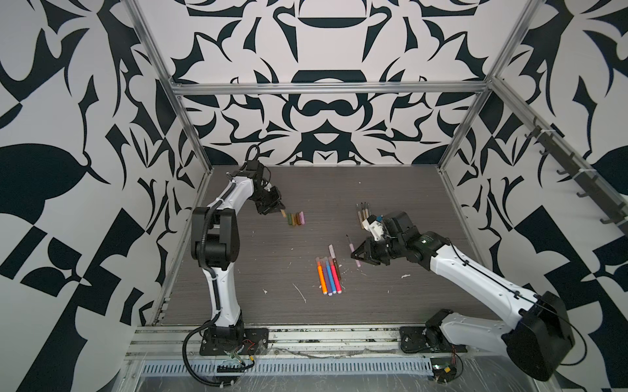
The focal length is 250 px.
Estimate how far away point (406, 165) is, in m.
1.27
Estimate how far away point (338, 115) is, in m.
1.07
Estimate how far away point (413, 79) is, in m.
0.95
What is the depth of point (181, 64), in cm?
89.4
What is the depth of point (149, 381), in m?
0.69
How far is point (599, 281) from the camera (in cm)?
58.4
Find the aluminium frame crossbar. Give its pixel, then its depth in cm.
(283, 88), 97.2 cm
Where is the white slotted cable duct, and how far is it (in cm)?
(390, 366), 71.3 cm
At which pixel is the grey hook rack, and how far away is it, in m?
(595, 189), 0.558 m
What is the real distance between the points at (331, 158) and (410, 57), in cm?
54.1
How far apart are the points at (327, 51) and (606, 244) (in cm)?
92.6
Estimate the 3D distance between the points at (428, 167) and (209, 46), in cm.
108.2
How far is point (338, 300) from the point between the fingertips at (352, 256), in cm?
17.5
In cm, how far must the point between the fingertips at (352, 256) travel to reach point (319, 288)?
18.2
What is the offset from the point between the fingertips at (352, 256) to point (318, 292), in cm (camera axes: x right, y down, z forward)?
-10.8, 14.2, 6.4
